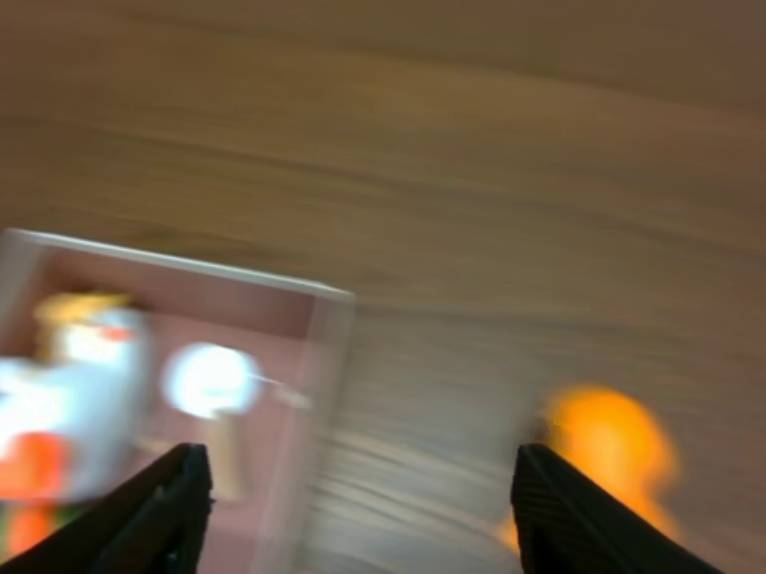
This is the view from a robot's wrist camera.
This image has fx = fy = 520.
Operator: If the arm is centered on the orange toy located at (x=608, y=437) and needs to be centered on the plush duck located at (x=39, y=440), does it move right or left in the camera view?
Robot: left
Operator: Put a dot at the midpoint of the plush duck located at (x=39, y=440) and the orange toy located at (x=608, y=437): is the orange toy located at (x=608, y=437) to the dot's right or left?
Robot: right
